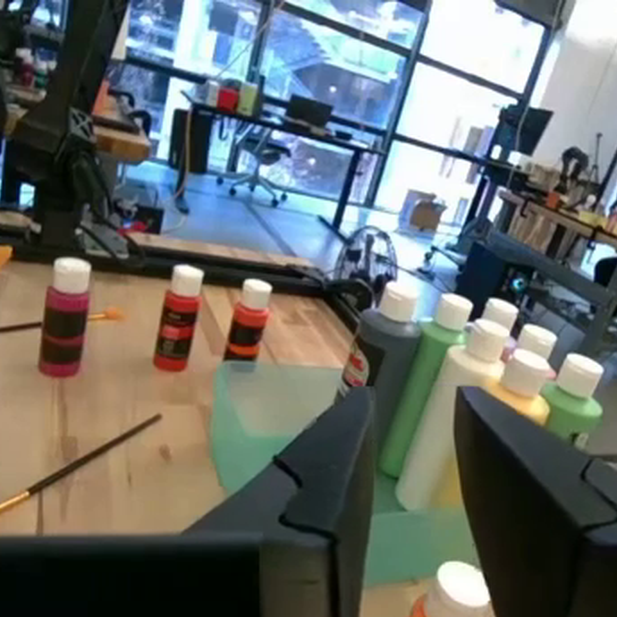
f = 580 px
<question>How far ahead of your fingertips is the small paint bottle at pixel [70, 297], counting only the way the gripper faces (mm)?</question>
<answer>350 mm</answer>
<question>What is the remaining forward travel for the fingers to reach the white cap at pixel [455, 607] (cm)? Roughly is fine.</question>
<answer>10 cm</answer>
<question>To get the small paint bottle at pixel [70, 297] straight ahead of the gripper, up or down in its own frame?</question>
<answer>down</answer>
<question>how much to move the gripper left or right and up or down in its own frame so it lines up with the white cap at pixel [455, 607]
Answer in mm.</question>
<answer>right by 27 mm, down by 158 mm</answer>
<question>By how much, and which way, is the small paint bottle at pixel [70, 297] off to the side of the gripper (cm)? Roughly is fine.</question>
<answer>left by 26 cm</answer>
